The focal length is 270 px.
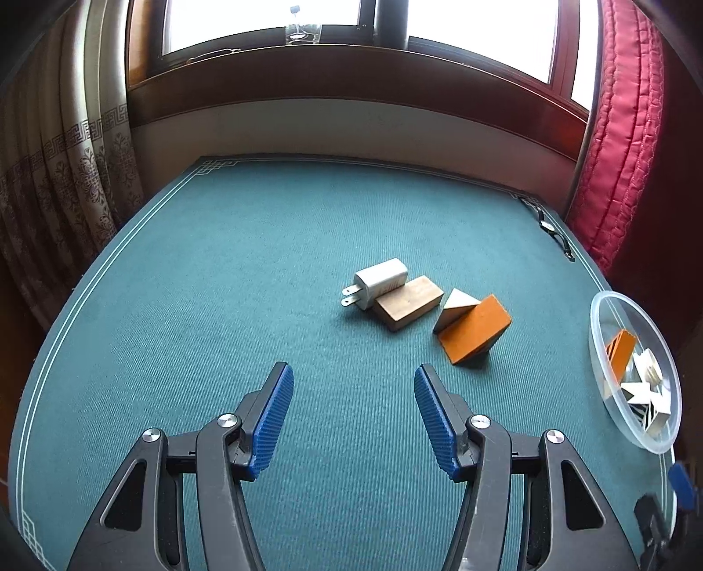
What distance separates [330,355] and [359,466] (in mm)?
83

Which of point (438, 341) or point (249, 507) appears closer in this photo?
point (249, 507)

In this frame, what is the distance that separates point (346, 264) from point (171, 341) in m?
0.180

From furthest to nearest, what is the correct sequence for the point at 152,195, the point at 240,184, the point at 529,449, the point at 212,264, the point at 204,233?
the point at 152,195
the point at 240,184
the point at 204,233
the point at 212,264
the point at 529,449

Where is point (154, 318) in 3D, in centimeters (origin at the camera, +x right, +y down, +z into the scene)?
(-18.3, 1.9, 20.1)

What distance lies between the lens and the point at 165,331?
19.4cm

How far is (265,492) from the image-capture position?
4.98 inches

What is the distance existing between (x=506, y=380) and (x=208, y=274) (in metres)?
0.291

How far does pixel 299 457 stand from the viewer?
0.476ft

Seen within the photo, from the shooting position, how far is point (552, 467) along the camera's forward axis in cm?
4.7

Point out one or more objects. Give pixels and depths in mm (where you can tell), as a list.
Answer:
- patterned curtain (65, 185)
- white plug charger (380, 283): 214 mm
- wooden block (409, 301): 221 mm
- orange wedge (474, 328): 197 mm

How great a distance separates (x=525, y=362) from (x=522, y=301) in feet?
0.267

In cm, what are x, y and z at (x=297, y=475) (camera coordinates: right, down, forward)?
(-3.3, 10.8, 13.7)

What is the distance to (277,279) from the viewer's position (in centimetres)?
24.6

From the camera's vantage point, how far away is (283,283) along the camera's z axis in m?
0.243

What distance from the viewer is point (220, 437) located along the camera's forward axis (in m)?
0.066

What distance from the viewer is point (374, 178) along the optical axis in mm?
417

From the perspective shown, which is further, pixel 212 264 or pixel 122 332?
pixel 212 264
